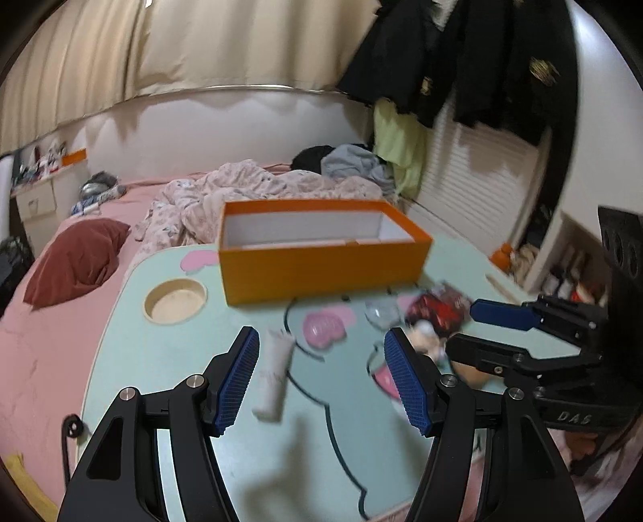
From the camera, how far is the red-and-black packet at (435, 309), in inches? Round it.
9 in

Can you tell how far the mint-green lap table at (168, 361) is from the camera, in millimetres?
176 mm

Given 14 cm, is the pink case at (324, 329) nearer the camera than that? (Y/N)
N

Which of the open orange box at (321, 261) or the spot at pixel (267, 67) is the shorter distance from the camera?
the open orange box at (321, 261)

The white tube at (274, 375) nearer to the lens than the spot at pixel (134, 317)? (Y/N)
Y

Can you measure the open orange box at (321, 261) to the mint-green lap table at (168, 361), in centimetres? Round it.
17 cm

